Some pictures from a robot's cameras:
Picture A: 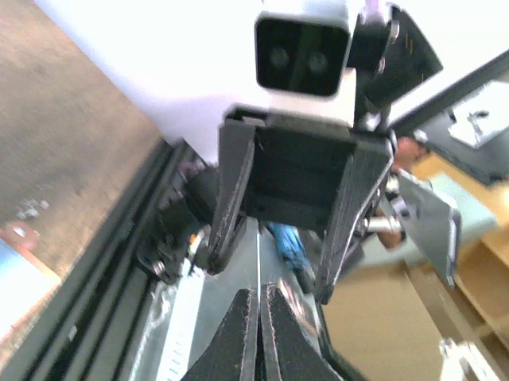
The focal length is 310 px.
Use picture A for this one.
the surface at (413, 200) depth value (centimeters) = 85
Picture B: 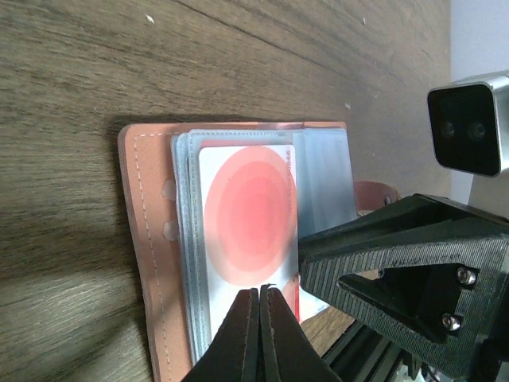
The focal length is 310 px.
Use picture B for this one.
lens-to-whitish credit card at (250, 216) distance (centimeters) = 12
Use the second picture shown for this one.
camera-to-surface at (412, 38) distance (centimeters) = 36
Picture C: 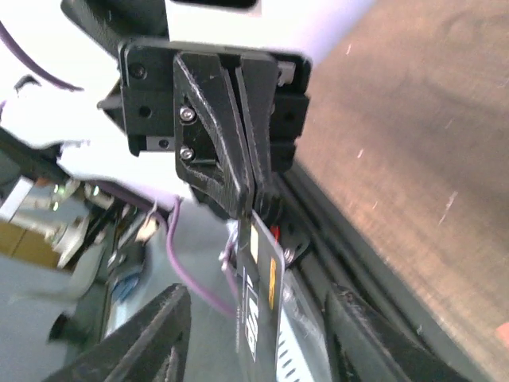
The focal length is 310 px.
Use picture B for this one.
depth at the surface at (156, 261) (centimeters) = 9
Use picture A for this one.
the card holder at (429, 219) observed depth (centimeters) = 76
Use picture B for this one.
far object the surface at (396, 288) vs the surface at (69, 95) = surface at (396, 288)
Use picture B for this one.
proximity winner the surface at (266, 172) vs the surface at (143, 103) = surface at (143, 103)
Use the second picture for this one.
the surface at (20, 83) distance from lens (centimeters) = 7
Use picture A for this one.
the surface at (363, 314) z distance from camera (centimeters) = 315
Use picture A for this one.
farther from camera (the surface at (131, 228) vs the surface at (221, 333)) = surface at (131, 228)
